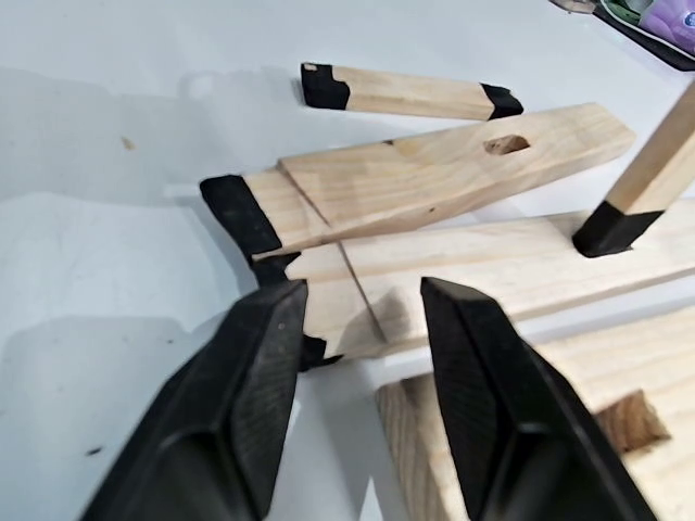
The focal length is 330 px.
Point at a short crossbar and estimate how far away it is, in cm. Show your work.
Position in the image: (406, 92)
Opposite edges: (408, 115), (413, 75)
Size in pixels = sqrt((413 - 408)^2 + (115 - 75)^2) = 40 px
Physical size: about 2.7 cm
Depth = focal length * physical size / size in pixels = 330 * 2.7 / 40 = 22.3 cm
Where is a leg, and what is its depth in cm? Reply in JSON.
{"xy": [641, 179], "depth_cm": 12.3}
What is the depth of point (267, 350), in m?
0.07
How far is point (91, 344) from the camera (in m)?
0.10
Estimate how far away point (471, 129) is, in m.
0.18
